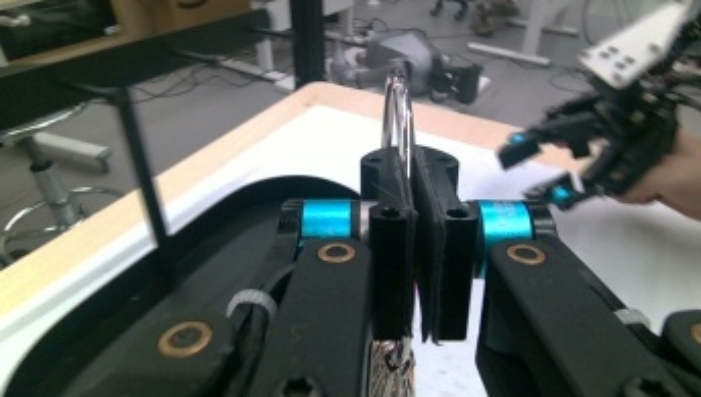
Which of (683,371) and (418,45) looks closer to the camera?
(683,371)

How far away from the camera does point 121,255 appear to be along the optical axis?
1.322ft

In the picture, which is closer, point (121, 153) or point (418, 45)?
point (121, 153)

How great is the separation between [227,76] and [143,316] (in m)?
2.10

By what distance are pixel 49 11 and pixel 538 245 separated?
2.69m

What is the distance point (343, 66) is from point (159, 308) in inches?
80.02

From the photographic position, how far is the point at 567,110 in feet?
1.25

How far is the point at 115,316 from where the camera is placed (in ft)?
1.08

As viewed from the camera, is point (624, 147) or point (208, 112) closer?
point (624, 147)

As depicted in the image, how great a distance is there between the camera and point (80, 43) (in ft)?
7.45

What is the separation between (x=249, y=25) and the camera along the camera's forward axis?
1.042 ft

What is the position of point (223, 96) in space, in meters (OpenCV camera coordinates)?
(-0.592, -0.476, 2.067)

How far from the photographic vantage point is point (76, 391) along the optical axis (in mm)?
292

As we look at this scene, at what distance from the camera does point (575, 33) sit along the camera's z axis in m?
2.81

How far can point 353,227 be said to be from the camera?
8.9 centimetres

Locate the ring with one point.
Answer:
(396, 115)

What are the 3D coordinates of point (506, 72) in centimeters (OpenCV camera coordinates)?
(84.3, -68.4, 233.4)

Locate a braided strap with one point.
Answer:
(390, 389)

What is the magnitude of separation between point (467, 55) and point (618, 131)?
233.6cm
